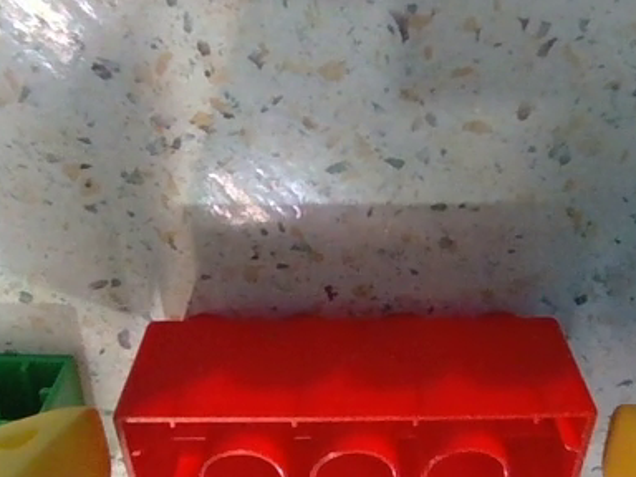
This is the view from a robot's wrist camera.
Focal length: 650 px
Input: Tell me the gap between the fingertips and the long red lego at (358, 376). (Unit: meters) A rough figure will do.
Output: 0.01 m.
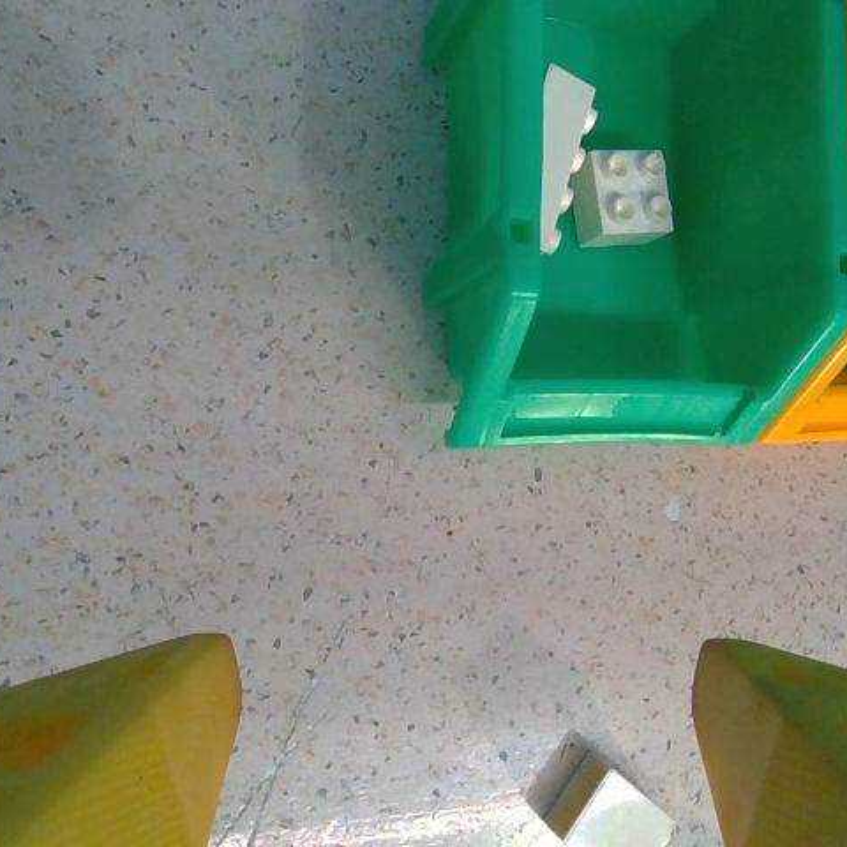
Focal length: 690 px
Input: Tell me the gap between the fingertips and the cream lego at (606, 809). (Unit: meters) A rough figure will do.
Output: 0.20 m.
